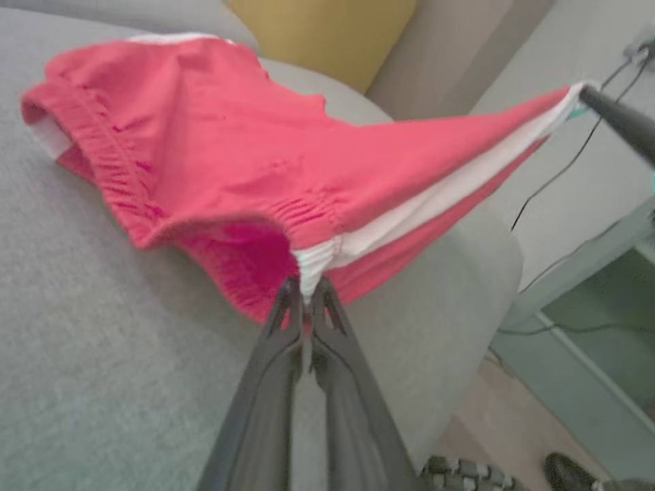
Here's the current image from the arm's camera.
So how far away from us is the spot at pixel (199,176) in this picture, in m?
0.180 m from the camera.

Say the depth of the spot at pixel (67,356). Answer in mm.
About 111 mm.

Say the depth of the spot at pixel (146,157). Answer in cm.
15.5 cm, roughly.

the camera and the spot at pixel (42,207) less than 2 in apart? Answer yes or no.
No

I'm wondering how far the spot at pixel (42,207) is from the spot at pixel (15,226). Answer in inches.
0.6 in or so.

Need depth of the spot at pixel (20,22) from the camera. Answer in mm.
Roughly 233 mm.

